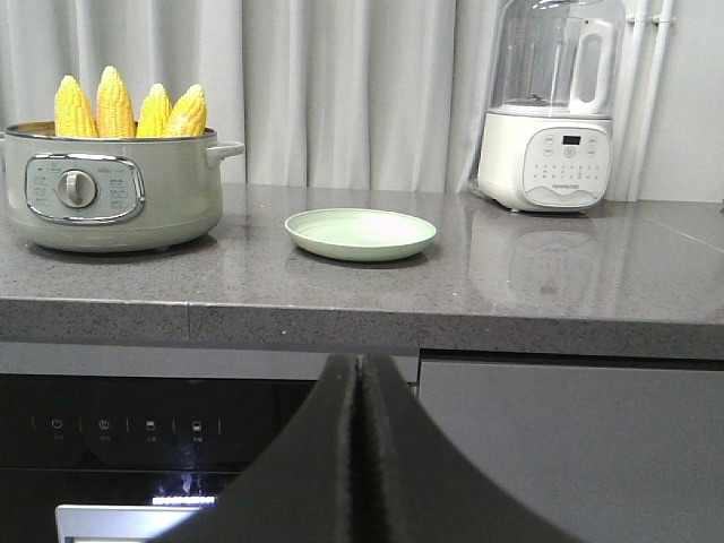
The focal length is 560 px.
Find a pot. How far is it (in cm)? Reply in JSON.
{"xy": [86, 195], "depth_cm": 58.8}
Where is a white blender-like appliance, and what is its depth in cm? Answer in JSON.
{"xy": [546, 147], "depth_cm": 92.9}
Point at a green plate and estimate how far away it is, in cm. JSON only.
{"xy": [355, 234], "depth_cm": 76.9}
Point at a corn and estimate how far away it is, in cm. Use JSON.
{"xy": [74, 121], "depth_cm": 71.4}
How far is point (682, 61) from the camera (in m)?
1.103
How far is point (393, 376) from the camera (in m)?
0.105
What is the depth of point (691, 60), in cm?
110.3
